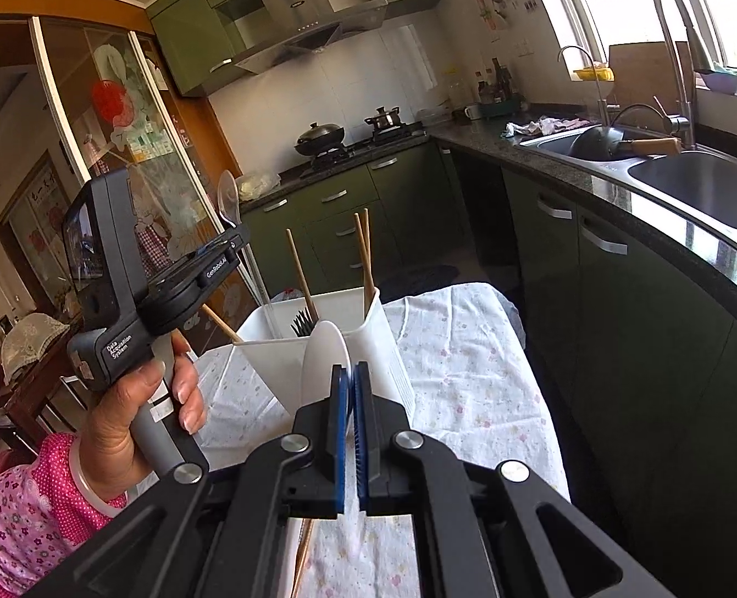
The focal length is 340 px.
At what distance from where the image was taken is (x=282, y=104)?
1998 mm

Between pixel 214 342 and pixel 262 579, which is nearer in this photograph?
pixel 262 579

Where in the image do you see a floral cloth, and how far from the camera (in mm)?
(455, 349), 425 mm

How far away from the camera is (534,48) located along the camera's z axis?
3.590 ft

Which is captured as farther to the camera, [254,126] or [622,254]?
[254,126]

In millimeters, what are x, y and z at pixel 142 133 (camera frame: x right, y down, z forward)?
(-1089, -814, 1237)

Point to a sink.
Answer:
[703, 190]

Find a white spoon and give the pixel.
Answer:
[323, 365]

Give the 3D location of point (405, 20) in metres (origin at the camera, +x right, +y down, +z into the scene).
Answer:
(0.294, -1.887, 1.718)

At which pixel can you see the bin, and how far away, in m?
(379, 338), 0.279 m

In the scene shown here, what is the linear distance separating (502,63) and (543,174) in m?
1.347

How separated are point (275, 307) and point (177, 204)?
4.828 feet

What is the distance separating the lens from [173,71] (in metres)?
1.489

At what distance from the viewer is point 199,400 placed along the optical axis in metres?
0.204

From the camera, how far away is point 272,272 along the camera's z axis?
2059mm

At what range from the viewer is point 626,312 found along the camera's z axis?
467 millimetres

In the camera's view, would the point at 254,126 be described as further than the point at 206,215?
Yes

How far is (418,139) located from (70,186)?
10.305 ft

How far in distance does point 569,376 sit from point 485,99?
147.5 centimetres

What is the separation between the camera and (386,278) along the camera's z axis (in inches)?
83.78

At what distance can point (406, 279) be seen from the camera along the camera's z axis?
2078mm
